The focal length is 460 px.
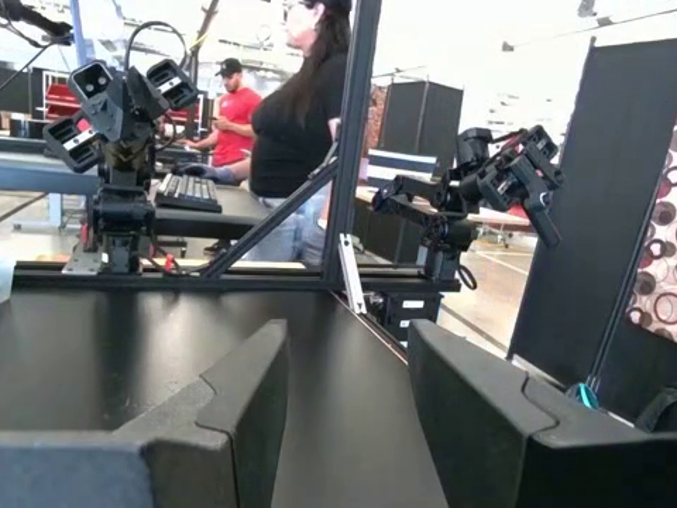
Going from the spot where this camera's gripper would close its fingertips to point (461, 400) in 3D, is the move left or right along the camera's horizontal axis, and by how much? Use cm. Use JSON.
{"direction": "right", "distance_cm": 1.8}

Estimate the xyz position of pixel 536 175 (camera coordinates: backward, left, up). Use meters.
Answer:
(-0.770, -0.323, 0.128)

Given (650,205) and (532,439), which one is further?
(650,205)

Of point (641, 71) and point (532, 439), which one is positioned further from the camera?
point (641, 71)

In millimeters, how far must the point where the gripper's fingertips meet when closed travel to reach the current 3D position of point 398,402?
410

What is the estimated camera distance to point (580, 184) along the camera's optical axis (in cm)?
243.8

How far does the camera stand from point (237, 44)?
490.6cm

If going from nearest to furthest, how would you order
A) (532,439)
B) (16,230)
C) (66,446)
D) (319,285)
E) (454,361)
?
(66,446)
(532,439)
(454,361)
(319,285)
(16,230)

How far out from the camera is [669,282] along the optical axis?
6.756 feet

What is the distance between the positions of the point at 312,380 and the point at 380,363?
0.350ft

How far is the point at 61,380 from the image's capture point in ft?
1.422

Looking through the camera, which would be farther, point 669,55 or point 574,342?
point 574,342

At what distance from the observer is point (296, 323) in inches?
26.10

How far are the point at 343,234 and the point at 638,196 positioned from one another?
1.939m

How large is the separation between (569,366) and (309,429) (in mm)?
2441

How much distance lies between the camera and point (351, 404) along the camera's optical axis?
476mm

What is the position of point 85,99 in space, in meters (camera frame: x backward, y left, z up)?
(-0.522, 0.301, 0.183)

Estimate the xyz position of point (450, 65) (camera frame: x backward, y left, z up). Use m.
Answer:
(-4.722, -1.130, 1.910)

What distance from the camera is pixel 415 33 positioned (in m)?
4.558

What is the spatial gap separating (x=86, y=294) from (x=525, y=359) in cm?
262.9

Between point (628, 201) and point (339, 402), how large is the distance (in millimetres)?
2253

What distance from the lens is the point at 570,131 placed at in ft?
8.209

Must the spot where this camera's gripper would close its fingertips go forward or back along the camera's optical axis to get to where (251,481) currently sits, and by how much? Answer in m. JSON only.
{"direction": "back", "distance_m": 0.042}

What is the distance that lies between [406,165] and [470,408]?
288.5cm

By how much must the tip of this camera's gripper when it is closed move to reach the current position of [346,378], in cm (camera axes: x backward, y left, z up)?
(-41.5, -0.5, -12.3)

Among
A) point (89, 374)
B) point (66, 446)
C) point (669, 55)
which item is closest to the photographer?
point (66, 446)

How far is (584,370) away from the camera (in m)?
2.398
